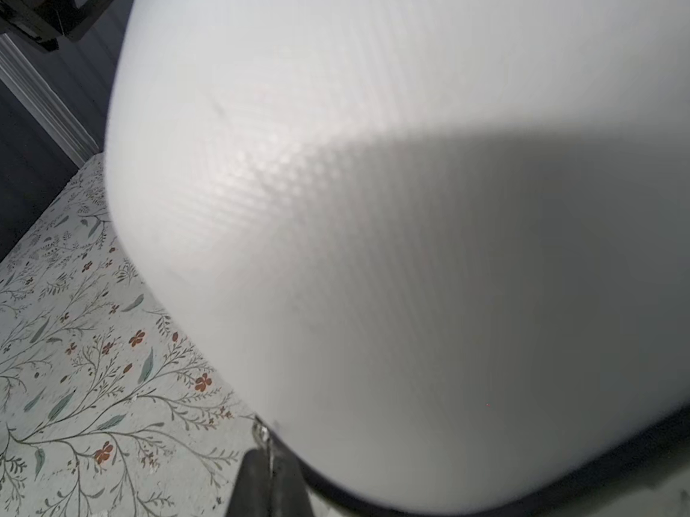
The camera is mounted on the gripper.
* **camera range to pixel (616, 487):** 18 centimeters.
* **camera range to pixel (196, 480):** 24 centimeters.
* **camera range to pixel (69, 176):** 77 centimeters.
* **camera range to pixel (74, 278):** 46 centimeters.
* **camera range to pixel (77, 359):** 36 centimeters.
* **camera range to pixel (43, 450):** 30 centimeters.
